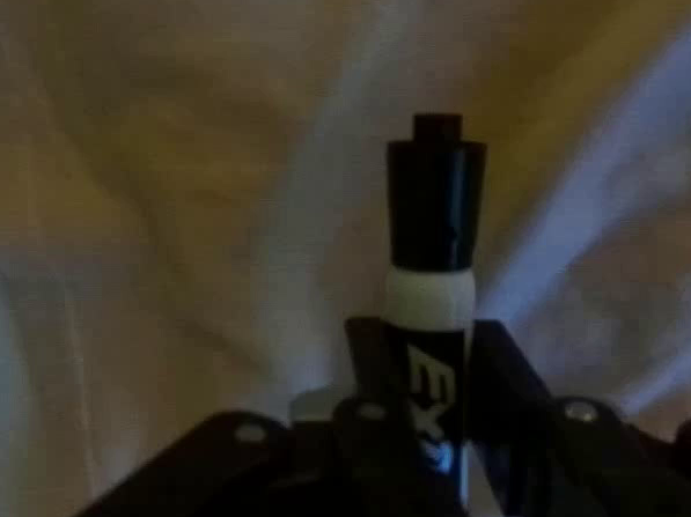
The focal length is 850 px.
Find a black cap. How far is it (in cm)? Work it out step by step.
Position in the image: (435, 163)
Edge pixels: (435, 113), (435, 271)
Span in the image = 271 - 113 = 158 px
Actual span: about 2.8 cm
Distance from the camera = focal length * actual span / span in the image = 850 * 2.8 / 158 = 15.1 cm
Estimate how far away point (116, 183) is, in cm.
21.9
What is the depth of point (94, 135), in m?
0.217
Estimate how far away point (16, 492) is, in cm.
26.6
